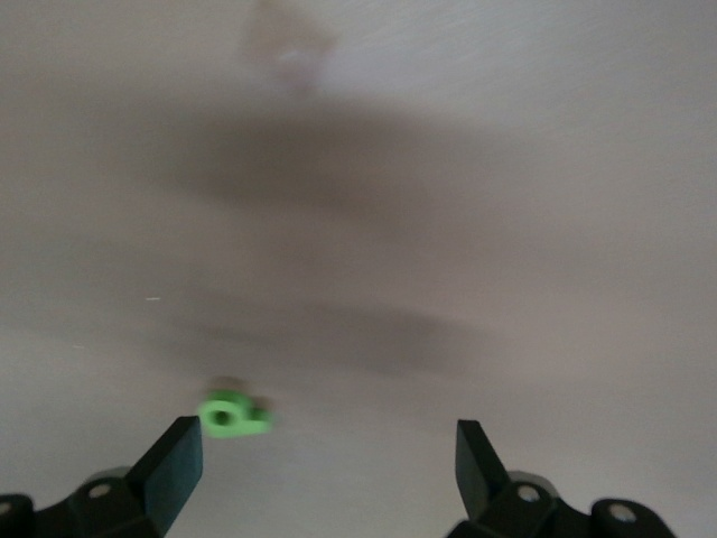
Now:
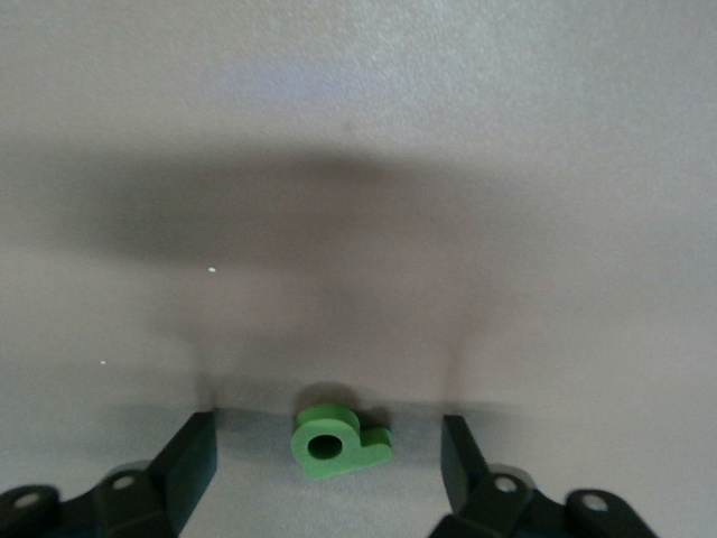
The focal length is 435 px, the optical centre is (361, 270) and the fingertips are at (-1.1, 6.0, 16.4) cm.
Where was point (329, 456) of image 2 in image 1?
[226, 424]
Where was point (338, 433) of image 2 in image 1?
[231, 410]
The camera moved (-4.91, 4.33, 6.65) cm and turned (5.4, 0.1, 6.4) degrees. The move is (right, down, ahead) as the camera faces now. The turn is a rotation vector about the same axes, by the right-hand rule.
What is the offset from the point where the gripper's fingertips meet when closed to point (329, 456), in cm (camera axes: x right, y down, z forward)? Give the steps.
In image 1: (226, 424)
Lens distortion: small
Without the rotation = (226, 424) rotated by (-5.4, -0.1, -6.4) degrees = (241, 487)
Disparity in x = 241 − 329 = -88 px
Pixels from centre = 241 − 361 = -120 px
Depth = (focal length × move right − pixels from centre × move ahead) / disparity = (435 × (-4.91) − (-120) × 6.65) / (-88) = (-2135.85 − (-798)) / (-88) = -1337.85 / (-88) = 15.2 cm
Right of the camera = (x − centre x) × depth / focal length = (329 − 361) × 15.2 / 435 = -1.1 cm
Down from the camera = (y − centre y) × depth / focal length = (456 − 270) × 15.2 / 435 = 6.5 cm
From the fingertips = (right, down, depth) − fingertips = (-1.1, 6.5, 15.2) − (-1.1, 6.0, 16.4) = (0.0, 0.5, -1.2) cm
Between the fingers? yes
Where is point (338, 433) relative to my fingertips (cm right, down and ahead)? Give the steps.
In image 1: (231, 410)
Lens distortion: small
Without the rotation = (231, 410) rotated by (-5.4, -0.1, -6.4) degrees = (245, 471)
Disparity in x = 245 − 338 = -93 px
Pixels from centre = 245 − 361 = -116 px
Depth = (focal length × move right − pixels from centre × move ahead) / disparity = (435 × (-4.91) − (-116) × 6.65) / (-93) = (-2135.85 − (-771.4)) / (-93) = -1364.45 / (-93) = 14.7 cm
Right of the camera = (x − centre x) × depth / focal length = (338 − 361) × 14.7 / 435 = -0.8 cm
Down from the camera = (y − centre y) × depth / focal length = (433 − 270) × 14.7 / 435 = 5.5 cm
From the fingertips = (right, down, depth) − fingertips = (-0.8, 5.5, 14.7) − (-1.1, 6.0, 16.4) = (0.3, -0.5, -1.7) cm
Between the fingers? yes
